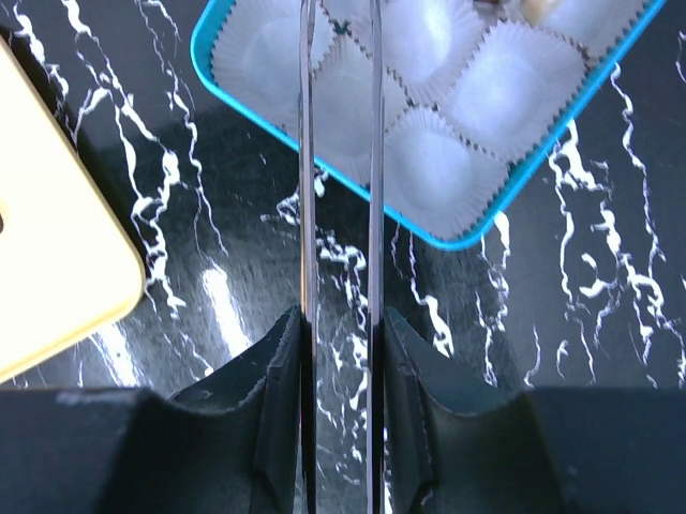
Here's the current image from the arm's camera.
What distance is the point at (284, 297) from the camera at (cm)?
29.7 cm
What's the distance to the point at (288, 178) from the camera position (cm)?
27.9 cm
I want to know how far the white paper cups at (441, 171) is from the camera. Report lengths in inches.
10.4 in
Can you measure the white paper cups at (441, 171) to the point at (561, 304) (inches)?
5.0 in
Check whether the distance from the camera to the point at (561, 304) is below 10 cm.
nope
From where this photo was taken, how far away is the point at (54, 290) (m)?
0.302 m
